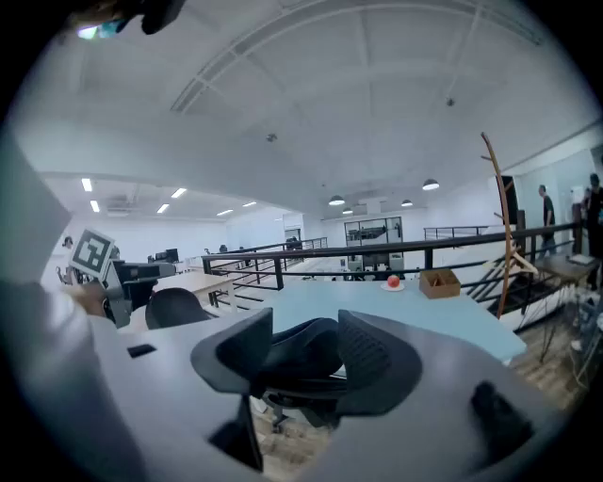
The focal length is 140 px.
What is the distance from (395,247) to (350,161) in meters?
4.130

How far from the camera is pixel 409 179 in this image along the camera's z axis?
5.101 m

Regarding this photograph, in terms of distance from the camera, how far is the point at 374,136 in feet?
9.940

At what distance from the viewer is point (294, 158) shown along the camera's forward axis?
3.859 meters

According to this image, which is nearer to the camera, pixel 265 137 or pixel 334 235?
pixel 265 137

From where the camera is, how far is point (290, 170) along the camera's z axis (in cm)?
438.6

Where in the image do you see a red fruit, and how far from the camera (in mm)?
(393, 281), 814 mm

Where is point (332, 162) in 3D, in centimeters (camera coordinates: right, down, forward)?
(87.6, -247.5, 418.9)

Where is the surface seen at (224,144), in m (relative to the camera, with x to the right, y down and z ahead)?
(-1.586, -1.880, 2.279)

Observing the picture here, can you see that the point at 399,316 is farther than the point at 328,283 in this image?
No

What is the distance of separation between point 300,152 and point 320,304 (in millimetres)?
4013

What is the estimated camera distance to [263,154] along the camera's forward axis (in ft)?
10.636

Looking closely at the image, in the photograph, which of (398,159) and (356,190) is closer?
(398,159)

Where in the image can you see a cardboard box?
(440, 281)

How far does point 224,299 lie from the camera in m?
2.134

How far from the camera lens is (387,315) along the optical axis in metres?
0.551

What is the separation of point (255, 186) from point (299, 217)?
303.3 centimetres

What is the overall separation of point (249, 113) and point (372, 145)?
3246 millimetres

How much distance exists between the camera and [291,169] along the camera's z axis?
4.403 metres
